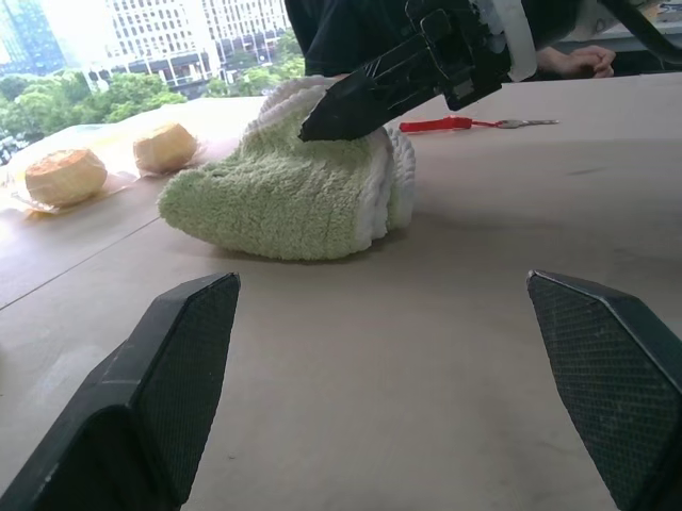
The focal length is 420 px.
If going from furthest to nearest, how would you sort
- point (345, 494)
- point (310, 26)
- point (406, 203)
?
point (310, 26)
point (406, 203)
point (345, 494)

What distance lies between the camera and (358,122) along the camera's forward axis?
8.85 inches

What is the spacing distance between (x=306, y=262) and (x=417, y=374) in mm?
101

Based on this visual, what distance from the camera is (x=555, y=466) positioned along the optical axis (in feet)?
0.358

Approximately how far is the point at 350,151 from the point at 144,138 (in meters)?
0.274

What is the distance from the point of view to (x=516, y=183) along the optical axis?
10.83 inches

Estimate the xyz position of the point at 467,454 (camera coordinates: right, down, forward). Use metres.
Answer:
(0.036, 0.055, 0.119)

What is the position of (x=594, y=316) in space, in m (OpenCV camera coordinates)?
(0.045, 0.010, 0.074)

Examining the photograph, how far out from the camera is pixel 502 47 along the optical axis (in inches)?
7.36

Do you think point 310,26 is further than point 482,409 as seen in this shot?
Yes

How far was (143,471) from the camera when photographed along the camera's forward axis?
0.062m

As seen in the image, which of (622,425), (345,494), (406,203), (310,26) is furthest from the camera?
(310,26)

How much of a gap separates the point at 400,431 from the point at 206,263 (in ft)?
0.519

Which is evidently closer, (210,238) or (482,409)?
(482,409)

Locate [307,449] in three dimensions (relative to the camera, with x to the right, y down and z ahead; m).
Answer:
(-0.010, 0.059, 0.129)

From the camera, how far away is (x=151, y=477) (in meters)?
0.063

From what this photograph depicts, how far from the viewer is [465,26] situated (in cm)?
18.3

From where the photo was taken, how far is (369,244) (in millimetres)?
222

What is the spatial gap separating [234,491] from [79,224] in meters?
0.305

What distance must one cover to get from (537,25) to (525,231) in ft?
0.320

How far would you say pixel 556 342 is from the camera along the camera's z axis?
0.288ft

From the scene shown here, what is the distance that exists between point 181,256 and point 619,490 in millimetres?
241

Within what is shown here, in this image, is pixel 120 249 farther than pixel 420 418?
Yes
